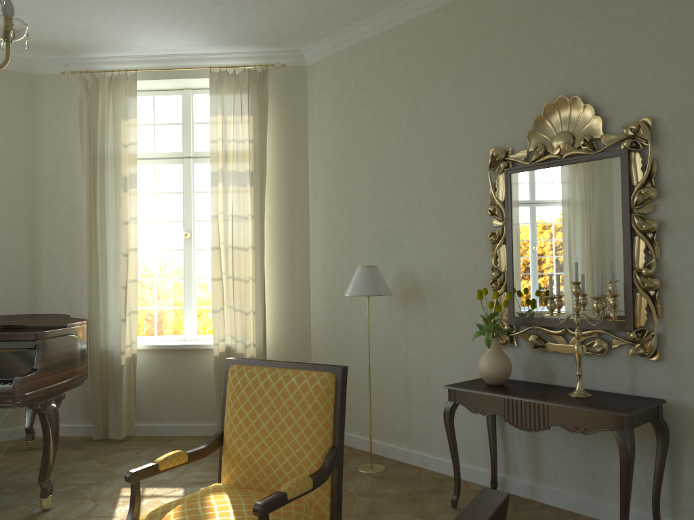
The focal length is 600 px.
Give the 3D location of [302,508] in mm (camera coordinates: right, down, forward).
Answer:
(-176, 985, 2384)

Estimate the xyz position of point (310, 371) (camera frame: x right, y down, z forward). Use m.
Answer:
(-0.16, 0.48, 2.60)

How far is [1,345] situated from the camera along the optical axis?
3768mm

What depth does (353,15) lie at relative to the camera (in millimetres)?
4890

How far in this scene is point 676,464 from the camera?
129 inches

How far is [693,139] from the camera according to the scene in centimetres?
323

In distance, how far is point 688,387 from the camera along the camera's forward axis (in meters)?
3.24

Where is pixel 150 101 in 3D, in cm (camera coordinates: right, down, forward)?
(-199, -162, 611)

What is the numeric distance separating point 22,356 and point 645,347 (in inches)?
147

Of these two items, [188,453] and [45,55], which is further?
[45,55]

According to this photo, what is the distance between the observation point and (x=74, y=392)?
5737 millimetres

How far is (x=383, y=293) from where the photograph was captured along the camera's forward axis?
4.48 metres

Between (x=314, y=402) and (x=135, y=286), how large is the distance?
356 cm

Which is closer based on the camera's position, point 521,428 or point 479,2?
point 521,428

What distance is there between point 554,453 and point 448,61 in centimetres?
283

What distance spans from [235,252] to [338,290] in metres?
1.02

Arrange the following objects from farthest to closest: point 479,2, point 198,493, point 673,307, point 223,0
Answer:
1. point 223,0
2. point 479,2
3. point 673,307
4. point 198,493

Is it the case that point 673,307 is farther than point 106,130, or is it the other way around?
point 106,130

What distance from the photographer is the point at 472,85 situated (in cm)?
430

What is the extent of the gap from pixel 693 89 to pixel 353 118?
272 centimetres

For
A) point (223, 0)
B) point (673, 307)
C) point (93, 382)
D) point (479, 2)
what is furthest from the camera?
point (93, 382)

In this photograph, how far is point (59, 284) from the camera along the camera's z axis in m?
5.77

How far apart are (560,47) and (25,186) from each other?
4901mm
